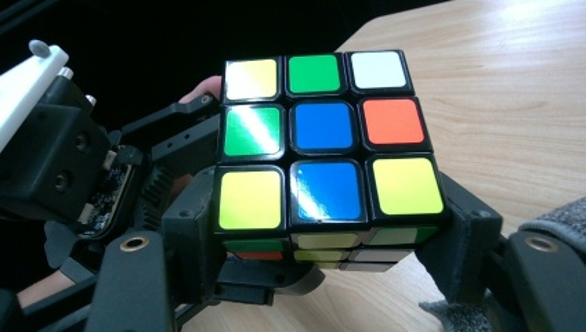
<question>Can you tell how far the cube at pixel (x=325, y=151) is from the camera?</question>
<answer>0.078 m.</answer>
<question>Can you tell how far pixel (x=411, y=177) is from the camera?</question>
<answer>0.075 m.</answer>
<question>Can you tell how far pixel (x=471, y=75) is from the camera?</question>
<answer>0.319 m.</answer>
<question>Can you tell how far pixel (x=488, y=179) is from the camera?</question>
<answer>0.223 m.</answer>
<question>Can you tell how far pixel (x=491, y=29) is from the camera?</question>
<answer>0.362 m.</answer>
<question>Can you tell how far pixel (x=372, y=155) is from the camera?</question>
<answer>0.077 m.</answer>
